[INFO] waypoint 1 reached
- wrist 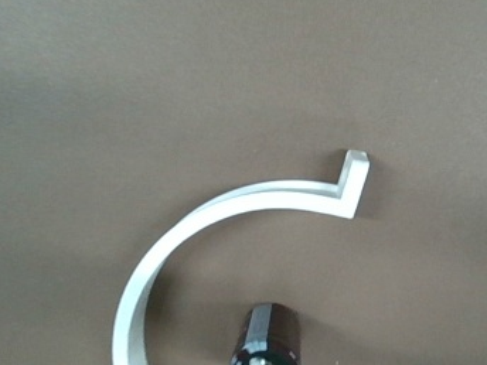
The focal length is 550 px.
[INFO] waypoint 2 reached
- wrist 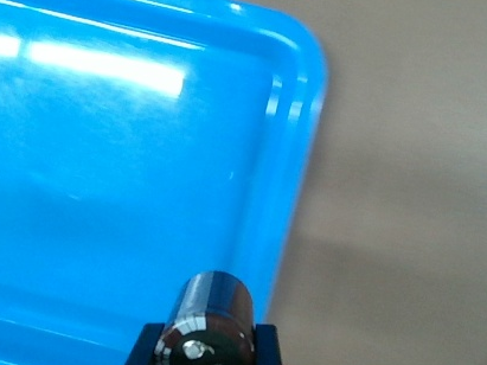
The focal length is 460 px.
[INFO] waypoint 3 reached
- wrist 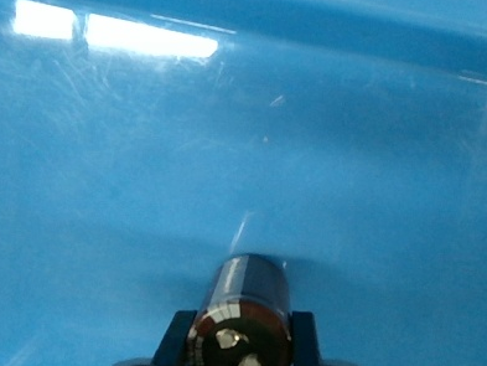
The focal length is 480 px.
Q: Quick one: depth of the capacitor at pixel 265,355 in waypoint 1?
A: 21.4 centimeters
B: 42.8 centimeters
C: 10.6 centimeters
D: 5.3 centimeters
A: A
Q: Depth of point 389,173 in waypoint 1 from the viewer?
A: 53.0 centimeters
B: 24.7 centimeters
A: B
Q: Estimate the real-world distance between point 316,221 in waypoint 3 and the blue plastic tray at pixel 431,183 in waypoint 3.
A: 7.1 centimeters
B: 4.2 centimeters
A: B
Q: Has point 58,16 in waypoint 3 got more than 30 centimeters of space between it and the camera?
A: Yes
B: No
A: B
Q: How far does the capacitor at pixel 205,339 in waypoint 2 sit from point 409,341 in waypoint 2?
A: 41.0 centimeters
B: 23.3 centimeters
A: B
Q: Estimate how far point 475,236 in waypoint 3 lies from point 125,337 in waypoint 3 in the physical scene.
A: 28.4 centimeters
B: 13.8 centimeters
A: B
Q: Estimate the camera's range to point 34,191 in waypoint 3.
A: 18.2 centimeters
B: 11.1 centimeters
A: A
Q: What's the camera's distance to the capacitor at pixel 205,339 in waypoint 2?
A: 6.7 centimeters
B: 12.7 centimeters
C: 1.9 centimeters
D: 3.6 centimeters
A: B
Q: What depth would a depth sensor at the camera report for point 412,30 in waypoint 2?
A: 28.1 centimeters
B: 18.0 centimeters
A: A
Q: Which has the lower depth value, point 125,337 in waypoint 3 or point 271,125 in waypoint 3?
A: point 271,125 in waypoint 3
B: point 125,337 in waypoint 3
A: A
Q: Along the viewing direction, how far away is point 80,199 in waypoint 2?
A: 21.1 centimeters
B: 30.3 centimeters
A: B
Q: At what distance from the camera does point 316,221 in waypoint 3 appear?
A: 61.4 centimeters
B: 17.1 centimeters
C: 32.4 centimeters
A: B
